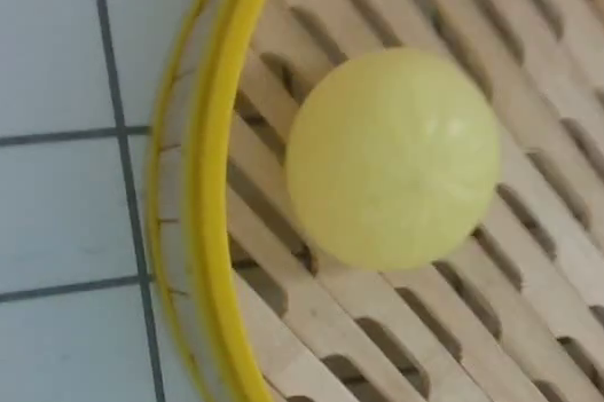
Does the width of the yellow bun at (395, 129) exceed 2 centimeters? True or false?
true
